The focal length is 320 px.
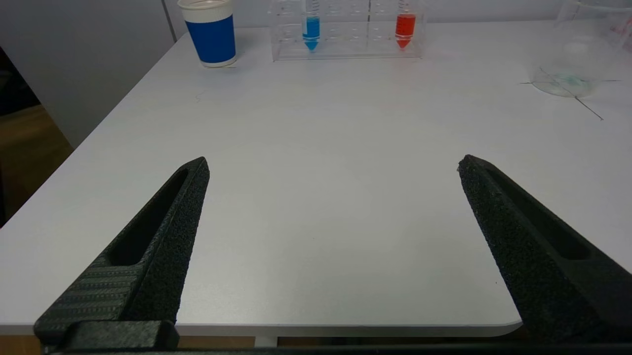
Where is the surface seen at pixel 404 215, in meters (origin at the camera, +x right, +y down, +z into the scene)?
(0.077, 0.034, 0.269)

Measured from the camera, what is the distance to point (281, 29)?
504 mm

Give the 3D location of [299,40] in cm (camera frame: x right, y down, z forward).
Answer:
(-2.1, -21.8, 51.4)

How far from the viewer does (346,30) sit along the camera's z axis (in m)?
0.55

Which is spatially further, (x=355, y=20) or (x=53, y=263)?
(x=355, y=20)

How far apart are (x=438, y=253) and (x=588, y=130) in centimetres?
25.7

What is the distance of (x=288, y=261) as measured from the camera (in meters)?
0.24

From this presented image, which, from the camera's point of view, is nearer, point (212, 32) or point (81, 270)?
point (81, 270)

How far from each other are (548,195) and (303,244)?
0.725 feet

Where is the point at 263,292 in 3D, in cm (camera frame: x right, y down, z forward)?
(-3.4, 8.3, 22.3)

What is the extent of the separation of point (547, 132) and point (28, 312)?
1.616 feet

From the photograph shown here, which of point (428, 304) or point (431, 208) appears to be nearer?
point (428, 304)

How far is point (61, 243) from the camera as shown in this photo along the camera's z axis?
0.26 m

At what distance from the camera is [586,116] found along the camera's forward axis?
0.37 m

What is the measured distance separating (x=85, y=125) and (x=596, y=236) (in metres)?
1.13

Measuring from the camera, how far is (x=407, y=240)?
25.0 cm

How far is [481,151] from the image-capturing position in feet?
1.07

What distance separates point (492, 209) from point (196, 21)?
1.556ft

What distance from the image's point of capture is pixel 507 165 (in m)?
0.31

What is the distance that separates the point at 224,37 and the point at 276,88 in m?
0.12

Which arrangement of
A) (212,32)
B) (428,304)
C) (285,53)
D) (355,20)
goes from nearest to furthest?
1. (428,304)
2. (212,32)
3. (285,53)
4. (355,20)

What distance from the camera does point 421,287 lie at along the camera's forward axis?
8.69 inches

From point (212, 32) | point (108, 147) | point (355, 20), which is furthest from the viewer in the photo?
point (355, 20)
